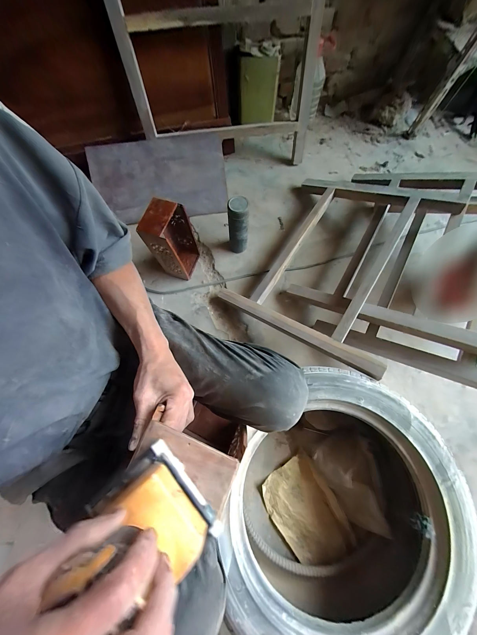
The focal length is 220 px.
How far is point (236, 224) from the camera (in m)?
0.76
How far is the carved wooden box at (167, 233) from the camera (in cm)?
74.7
